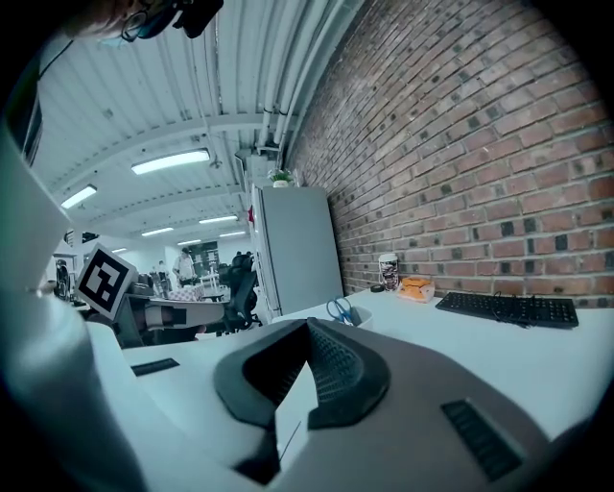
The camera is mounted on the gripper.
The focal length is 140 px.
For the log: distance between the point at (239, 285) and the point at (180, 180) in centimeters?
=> about 255.5cm
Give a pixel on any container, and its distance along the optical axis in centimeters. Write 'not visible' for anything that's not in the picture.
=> (357, 314), 38.0cm
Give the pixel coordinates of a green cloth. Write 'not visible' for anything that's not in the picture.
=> not visible
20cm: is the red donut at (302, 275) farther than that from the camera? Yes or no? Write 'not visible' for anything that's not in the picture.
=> not visible
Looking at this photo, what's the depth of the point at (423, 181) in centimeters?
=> about 45.6cm
